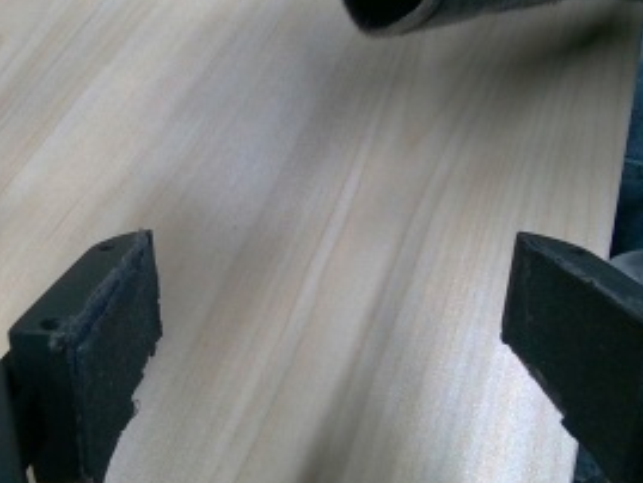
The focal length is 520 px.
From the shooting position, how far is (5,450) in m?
0.052

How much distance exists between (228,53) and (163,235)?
0.266 ft

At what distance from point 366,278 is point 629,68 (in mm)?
139

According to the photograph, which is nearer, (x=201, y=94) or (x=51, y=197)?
(x=51, y=197)

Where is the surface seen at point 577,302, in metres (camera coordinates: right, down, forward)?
(0.040, 0.010, 0.084)

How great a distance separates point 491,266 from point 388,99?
7.2cm

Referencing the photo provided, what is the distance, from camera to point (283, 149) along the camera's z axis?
0.596ft

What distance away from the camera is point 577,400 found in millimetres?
85

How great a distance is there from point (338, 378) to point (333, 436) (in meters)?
0.015

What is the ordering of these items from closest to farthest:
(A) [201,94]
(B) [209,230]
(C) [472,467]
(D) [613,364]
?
(D) [613,364], (C) [472,467], (B) [209,230], (A) [201,94]

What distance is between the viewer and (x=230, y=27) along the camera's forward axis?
0.676 ft

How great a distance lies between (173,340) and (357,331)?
0.178 feet

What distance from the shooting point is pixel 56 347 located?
0.211 feet

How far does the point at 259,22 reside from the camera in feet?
0.683

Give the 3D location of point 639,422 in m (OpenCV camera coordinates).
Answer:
(0.043, 0.024, 0.073)

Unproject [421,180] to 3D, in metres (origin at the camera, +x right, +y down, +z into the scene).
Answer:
(0.034, -0.021, 0.179)

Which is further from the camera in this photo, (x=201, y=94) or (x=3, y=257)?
(x=201, y=94)

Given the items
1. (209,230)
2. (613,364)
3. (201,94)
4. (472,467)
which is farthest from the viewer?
(201,94)

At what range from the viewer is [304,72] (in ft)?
0.648

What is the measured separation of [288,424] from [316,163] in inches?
3.38

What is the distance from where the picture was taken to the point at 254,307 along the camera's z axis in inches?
6.15

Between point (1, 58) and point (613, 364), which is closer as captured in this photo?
point (613, 364)

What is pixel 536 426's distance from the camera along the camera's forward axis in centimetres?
14.7
